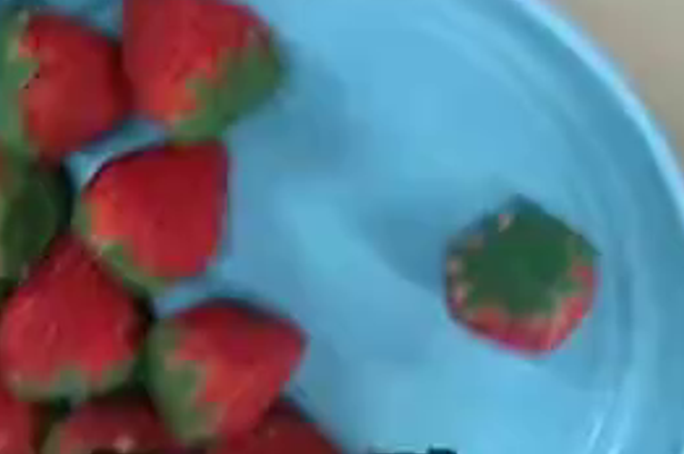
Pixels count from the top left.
**Question:** The dark red strawberry is how far from the camera? Roughly is fine. Tell me briefly.
**Answer:** It's 210 millimetres away.

**Question:** Edge to edge, how wide is the dark red strawberry? Roughly is fine. Tell me briefly.
**Answer:** The dark red strawberry: about 31 millimetres.

**Question:** Calculate the distance from the dark red strawberry at x=150, y=210 to the blue plate at x=596, y=408. Roughly is fine. Tell me briefly.
**Answer:** ~115 millimetres

**Question:** What distance is the blue plate from the camera at? Roughly is fine. Tell me briefly.
**Answer:** I'd estimate 240 millimetres.

